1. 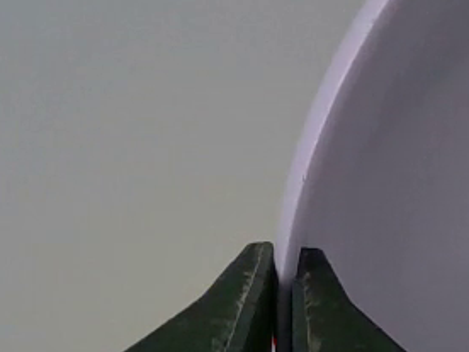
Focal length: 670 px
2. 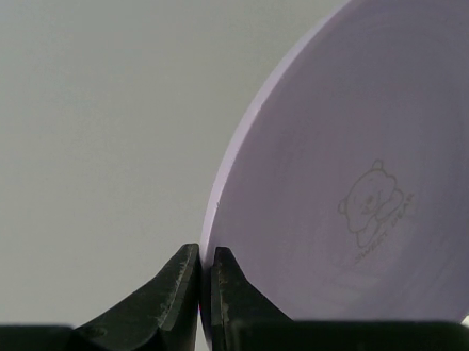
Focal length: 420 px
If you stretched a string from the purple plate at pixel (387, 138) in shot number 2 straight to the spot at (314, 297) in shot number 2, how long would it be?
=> About 0.073 metres.
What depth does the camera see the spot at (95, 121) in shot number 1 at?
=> About 0.397 metres.
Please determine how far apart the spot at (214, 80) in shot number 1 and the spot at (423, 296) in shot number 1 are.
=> About 0.251 metres.
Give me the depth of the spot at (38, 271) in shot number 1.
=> About 0.449 metres.
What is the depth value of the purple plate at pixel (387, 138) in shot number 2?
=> About 0.164 metres.
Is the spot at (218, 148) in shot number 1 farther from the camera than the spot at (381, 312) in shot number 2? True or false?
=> True.
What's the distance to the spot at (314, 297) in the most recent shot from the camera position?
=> About 0.180 metres.
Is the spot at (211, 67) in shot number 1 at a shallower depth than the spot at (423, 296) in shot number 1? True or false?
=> False.
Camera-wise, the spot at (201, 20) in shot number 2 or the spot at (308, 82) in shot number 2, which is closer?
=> The spot at (308, 82) in shot number 2.
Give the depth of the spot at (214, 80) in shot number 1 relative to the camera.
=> About 0.394 metres.
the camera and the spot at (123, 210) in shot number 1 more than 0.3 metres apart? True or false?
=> True.
